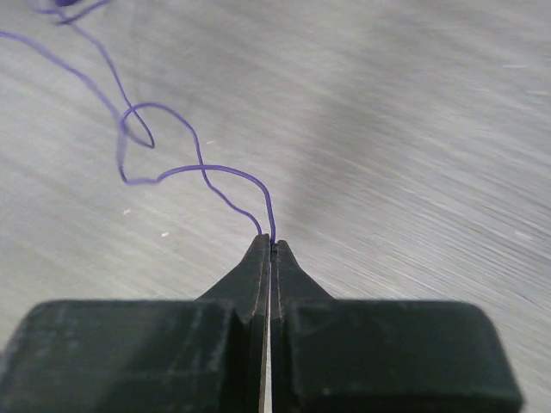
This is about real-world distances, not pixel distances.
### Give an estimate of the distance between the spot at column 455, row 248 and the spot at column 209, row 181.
about 17.7 cm

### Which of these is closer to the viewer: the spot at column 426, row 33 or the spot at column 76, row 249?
the spot at column 426, row 33

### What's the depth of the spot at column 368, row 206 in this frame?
about 23.1 cm

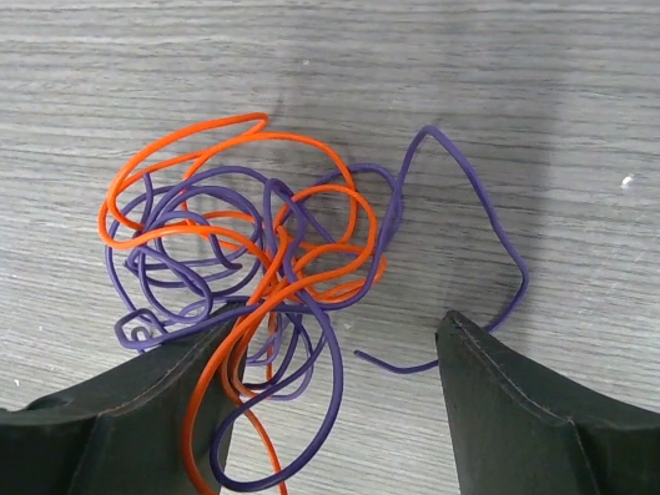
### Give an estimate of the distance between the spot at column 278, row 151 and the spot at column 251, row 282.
about 4.5 cm

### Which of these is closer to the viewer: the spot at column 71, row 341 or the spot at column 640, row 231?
the spot at column 640, row 231

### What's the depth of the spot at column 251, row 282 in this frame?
about 16.6 cm

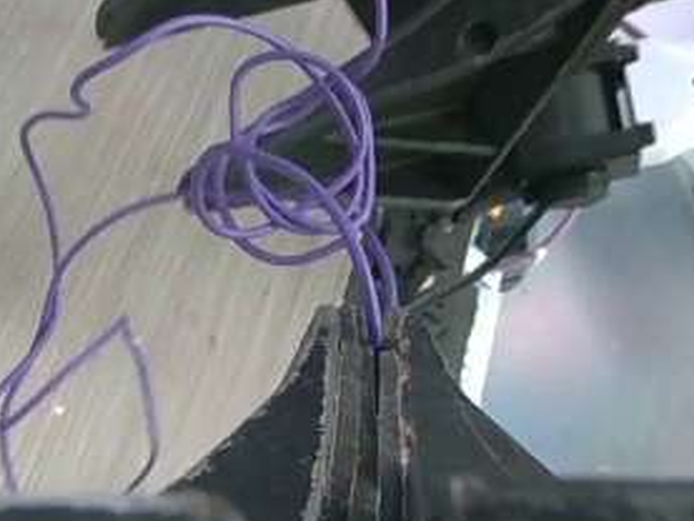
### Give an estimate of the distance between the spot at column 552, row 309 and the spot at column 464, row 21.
about 51.2 cm

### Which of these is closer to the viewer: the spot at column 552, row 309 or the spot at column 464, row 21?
the spot at column 464, row 21

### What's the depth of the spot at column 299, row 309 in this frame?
about 53.2 cm

